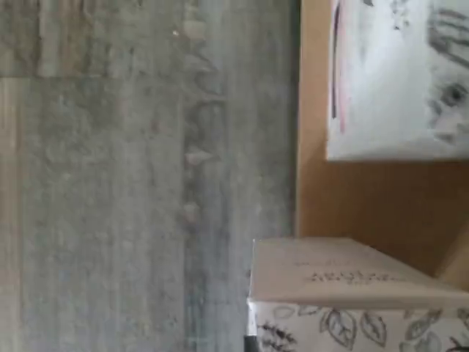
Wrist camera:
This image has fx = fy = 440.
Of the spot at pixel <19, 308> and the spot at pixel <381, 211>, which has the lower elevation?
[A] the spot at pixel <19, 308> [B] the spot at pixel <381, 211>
A

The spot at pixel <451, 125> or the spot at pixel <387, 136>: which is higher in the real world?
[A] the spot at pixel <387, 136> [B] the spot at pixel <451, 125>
B

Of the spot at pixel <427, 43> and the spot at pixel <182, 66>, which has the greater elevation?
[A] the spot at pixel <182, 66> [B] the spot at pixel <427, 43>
B

